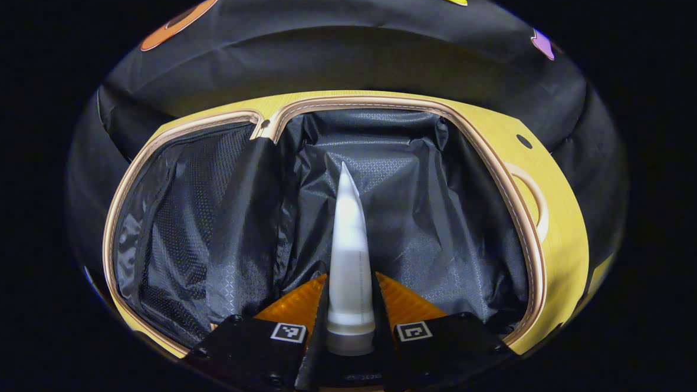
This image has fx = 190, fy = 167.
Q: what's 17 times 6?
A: 102
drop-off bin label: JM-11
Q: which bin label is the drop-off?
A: JM-11
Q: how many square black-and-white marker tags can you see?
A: two
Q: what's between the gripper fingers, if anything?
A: a pale, pointed, tusk-shaped object
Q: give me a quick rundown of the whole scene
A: The camera looks into an open bag or case with a yellow rim and a dark, wrinkled fabric lining. A gripper with orange fingers is at the bottom, with a whitish pointed object between them. Dark material with a few colourful shapes is visible behind the bag.
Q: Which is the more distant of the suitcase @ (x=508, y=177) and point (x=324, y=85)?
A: Point (x=324, y=85).
